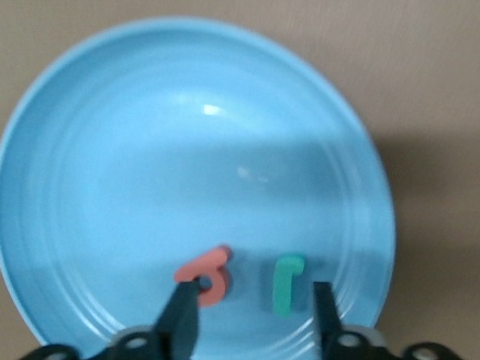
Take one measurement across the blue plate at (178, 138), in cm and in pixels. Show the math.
Physical size ≈ 19.4 cm
Opposite edges: (8, 126), (387, 290)
Size in pixels = √((387 − 8)² + (290 − 126)²) = 413 px
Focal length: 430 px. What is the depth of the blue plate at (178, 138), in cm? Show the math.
Depth = focal length × physical size ÷ size in pixels = 430 × 19.4 ÷ 413 = 20.2 cm
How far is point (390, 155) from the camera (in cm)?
20.4
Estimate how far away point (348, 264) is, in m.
0.199
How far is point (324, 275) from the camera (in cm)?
20.4
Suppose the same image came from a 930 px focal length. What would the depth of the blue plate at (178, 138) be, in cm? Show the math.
Depth = focal length × physical size ÷ size in pixels = 930 × 19.4 ÷ 413 = 43.7 cm
